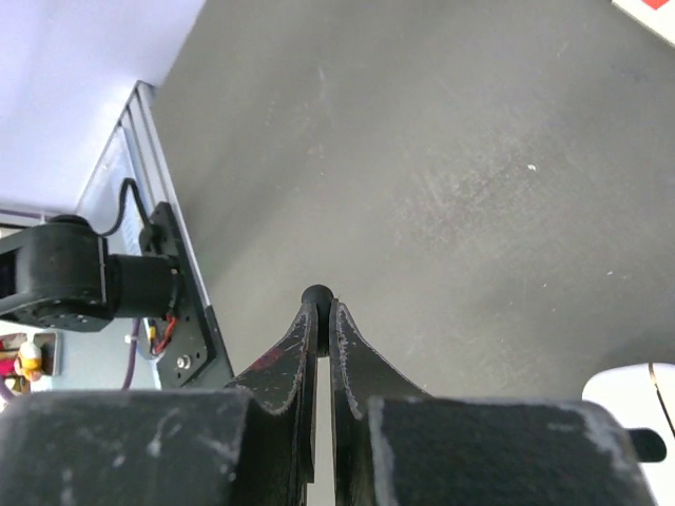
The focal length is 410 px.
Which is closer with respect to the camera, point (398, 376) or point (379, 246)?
point (398, 376)

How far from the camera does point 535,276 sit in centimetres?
20.4

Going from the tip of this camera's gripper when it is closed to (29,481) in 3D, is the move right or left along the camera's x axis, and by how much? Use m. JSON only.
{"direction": "left", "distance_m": 0.019}

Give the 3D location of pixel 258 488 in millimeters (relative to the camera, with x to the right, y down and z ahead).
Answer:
(-7, 21, 36)

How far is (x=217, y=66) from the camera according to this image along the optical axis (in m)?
0.43

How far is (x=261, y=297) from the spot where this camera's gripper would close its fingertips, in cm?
20.8

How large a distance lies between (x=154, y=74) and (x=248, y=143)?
11.26 inches

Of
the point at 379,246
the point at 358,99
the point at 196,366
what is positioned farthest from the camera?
the point at 196,366

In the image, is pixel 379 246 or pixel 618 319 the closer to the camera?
pixel 618 319

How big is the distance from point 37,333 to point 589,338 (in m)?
0.85

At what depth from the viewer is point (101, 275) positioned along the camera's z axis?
0.35 metres

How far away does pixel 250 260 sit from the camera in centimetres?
36.2

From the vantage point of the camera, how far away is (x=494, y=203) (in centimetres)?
22.2

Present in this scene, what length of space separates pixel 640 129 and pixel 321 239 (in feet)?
0.65

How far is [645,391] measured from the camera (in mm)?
154

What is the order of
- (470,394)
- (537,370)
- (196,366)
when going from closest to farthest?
(537,370) < (470,394) < (196,366)

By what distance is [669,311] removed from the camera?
169mm

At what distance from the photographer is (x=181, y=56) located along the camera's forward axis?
0.49 metres

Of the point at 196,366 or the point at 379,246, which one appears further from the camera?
the point at 196,366

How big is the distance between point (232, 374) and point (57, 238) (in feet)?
0.60

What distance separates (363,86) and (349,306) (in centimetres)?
15.4

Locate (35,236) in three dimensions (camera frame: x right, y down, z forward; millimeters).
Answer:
(-242, -16, 327)

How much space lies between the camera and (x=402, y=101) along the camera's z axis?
0.27 meters

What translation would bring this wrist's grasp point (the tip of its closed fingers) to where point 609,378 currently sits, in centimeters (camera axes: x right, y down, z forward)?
(11.3, 2.9, 1.6)

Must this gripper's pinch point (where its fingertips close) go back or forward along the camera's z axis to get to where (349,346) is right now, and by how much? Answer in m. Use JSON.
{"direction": "back", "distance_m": 0.047}

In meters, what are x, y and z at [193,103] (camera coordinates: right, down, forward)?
(-0.160, -0.170, 0.457)

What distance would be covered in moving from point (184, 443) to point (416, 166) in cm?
24.3
